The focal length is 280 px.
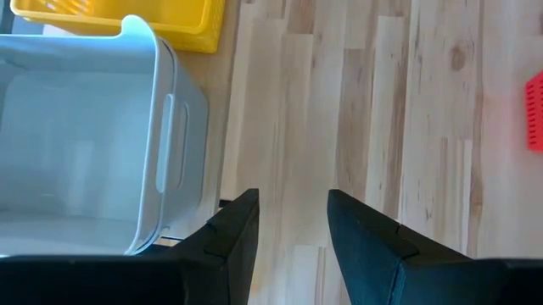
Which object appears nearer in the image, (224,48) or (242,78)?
(224,48)

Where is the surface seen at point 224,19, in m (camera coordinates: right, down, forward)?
(-0.045, -0.125, 0.250)

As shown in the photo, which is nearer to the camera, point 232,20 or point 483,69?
point 232,20

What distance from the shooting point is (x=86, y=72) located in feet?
0.84

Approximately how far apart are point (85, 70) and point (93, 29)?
0.05m

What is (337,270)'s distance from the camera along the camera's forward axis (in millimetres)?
365

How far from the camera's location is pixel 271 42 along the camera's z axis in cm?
40.2

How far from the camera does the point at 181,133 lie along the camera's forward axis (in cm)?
19.0

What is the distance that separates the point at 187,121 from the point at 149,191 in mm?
65

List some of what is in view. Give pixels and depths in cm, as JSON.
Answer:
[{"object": "grey basket", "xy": [85, 145], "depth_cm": 25.5}]

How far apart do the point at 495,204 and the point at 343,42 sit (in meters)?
0.29

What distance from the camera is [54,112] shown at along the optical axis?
0.836 ft

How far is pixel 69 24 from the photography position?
0.725ft

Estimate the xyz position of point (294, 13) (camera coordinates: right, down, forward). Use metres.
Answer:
(0.031, -0.209, 0.402)

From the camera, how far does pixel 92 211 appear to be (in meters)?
0.25

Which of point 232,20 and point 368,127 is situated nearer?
point 232,20

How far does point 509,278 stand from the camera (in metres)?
0.04

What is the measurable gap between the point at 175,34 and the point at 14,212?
0.711ft
